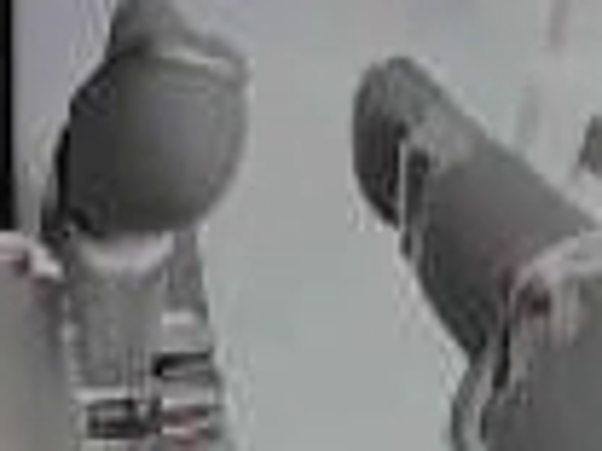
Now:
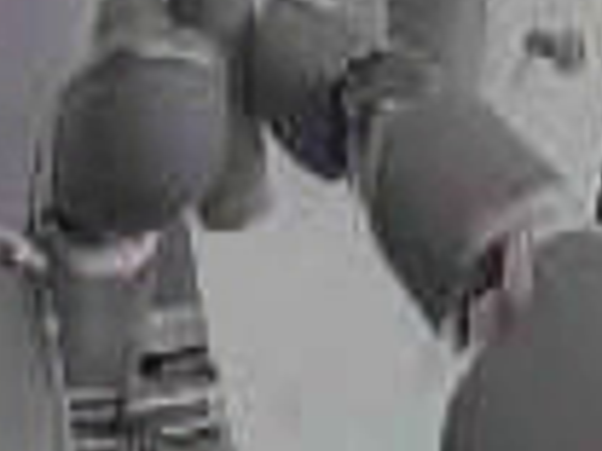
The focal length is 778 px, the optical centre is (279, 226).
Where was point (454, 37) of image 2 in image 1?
out of view
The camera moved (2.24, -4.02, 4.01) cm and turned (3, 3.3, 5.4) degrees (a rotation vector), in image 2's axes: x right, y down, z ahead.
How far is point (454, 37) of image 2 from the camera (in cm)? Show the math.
In image 1: out of view, so can't triangulate
Depth ≈ 18.7 cm
